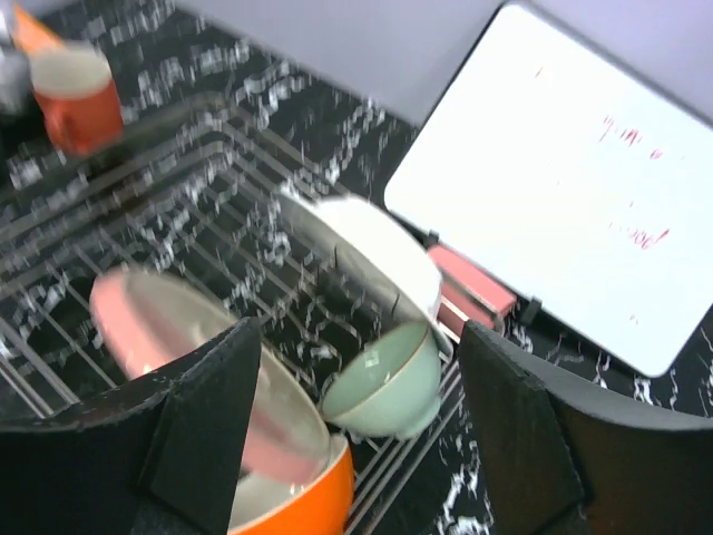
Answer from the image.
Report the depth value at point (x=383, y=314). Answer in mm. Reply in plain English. The depth of point (x=383, y=314) is 507 millimeters.
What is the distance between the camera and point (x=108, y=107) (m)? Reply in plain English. From the lens, point (x=108, y=107) is about 0.491 meters away.
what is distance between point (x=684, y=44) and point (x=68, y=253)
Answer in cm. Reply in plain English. Point (x=684, y=44) and point (x=68, y=253) are 71.3 centimeters apart.
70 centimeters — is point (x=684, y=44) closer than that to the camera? yes
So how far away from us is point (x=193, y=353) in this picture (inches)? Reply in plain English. Seen from the camera, point (x=193, y=353) lies at a depth of 4.4 inches.
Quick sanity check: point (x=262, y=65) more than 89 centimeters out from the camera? no
